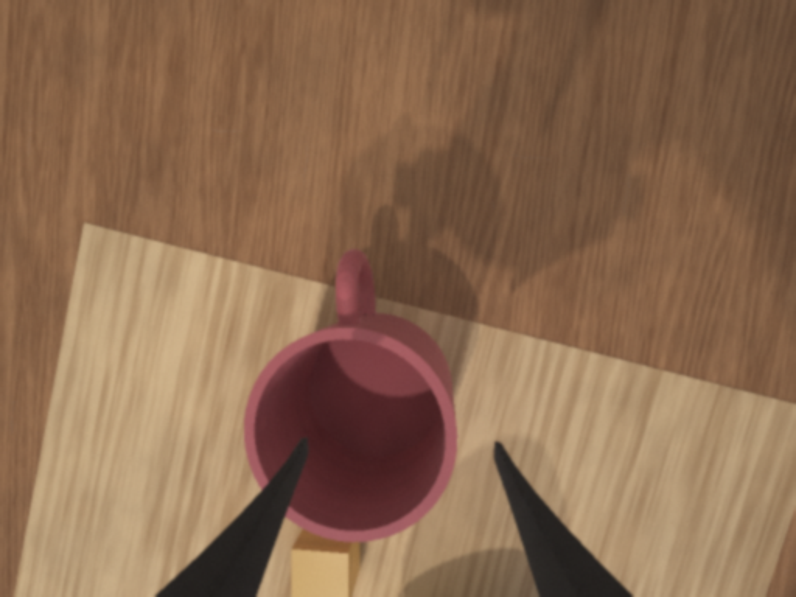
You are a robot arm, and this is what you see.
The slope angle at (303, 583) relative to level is 0°.
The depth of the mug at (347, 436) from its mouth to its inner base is 73 mm.
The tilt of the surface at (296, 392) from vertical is 0°.
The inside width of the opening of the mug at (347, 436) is 81 mm.
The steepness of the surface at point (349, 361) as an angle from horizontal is 0°.
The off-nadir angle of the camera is 7°.
